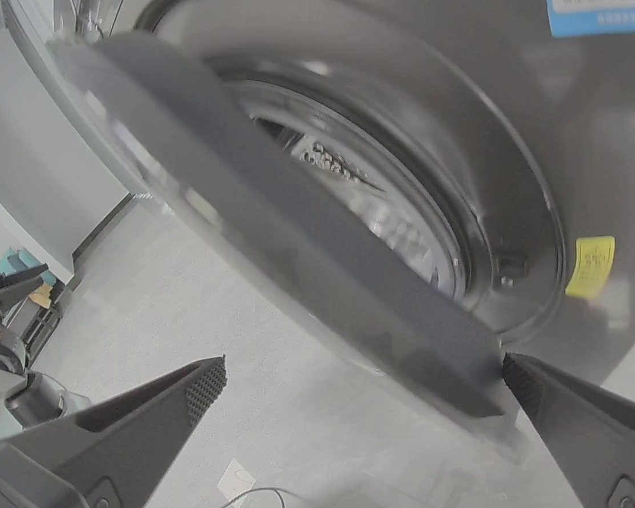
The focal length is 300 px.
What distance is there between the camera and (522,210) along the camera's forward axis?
118mm

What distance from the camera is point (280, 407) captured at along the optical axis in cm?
71.9

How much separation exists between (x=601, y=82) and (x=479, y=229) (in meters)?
0.104

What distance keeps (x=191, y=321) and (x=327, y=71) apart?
3.920ft

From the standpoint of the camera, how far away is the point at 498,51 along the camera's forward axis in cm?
6.9

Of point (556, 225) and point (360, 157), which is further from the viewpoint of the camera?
point (360, 157)

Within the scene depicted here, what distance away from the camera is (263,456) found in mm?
653

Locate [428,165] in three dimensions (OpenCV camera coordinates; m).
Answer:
(0.056, -0.044, 0.138)

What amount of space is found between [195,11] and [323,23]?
3.44 inches

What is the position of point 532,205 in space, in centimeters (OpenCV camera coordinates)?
(9.6, -2.0, 11.2)

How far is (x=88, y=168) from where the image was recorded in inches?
108.97

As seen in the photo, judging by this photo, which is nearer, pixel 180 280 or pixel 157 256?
pixel 180 280

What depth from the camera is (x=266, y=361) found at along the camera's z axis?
2.751 feet

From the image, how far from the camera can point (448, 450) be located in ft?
1.545

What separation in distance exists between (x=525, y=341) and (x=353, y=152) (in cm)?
20.9

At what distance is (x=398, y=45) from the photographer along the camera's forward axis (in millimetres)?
89

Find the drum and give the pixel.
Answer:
[356,186]

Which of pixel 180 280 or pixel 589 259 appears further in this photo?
pixel 180 280
